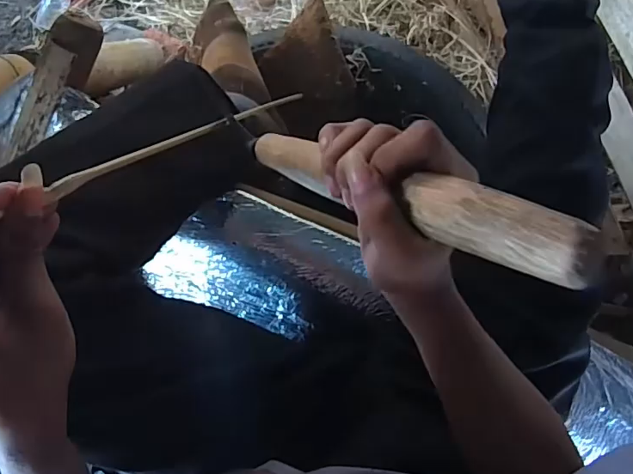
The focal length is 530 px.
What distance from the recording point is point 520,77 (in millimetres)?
478

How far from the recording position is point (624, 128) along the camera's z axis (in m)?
0.648

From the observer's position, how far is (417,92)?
0.658 metres

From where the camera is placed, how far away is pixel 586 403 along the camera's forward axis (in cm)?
55.8

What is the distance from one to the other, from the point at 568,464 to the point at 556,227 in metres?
0.229

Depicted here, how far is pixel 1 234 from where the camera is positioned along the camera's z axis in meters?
0.198

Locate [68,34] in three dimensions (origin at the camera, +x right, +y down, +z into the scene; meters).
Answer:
(-0.255, -0.214, 0.480)

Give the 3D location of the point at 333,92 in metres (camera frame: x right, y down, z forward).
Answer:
(0.023, -0.173, 0.624)

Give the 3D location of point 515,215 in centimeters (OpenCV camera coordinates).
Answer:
(8.7, -0.8, 21.8)

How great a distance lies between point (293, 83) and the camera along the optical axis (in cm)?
61.5

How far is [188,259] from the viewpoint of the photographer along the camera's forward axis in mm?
578

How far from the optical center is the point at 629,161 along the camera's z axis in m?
0.653

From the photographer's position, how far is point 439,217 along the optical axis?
0.246 metres
